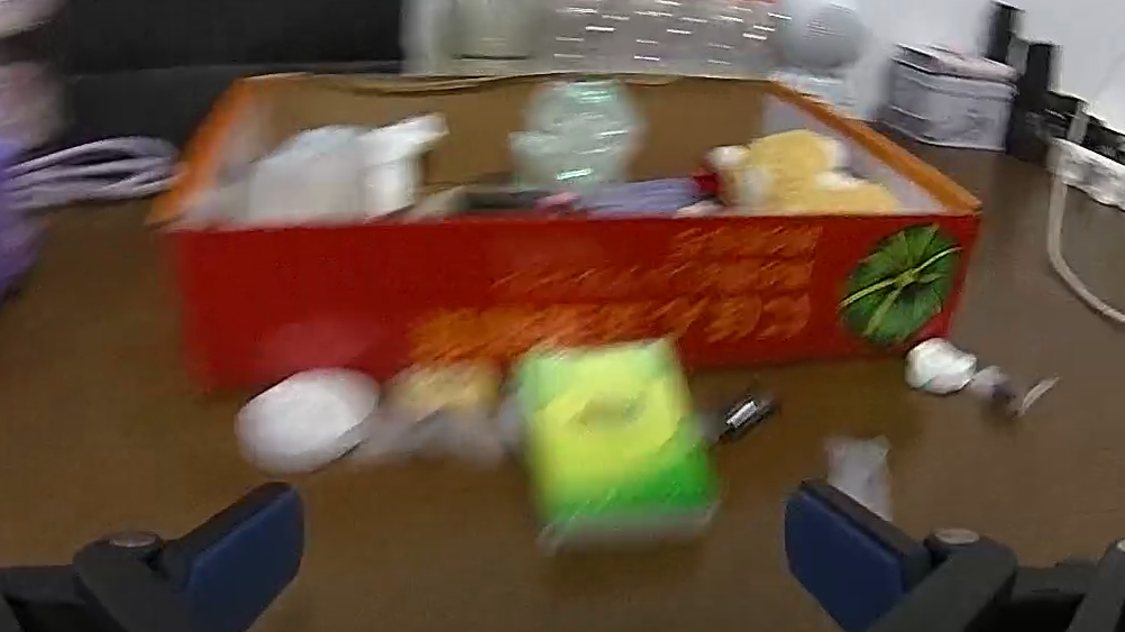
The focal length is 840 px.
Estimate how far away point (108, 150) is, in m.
0.51
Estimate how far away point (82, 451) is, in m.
0.26
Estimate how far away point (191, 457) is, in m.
0.27
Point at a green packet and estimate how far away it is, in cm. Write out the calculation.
Pixel: (616, 447)
Endpoints: (526, 457), (699, 428)
Size in pixels = √((699 - 526)² + (457 - 428)²) = 175 px
Actual size ≈ 5.4 cm
Distance = focal length · actual size / size in pixels = 840 · 5.4 / 175 = 25.9 cm
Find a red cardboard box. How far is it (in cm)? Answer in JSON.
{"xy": [380, 300], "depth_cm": 29.3}
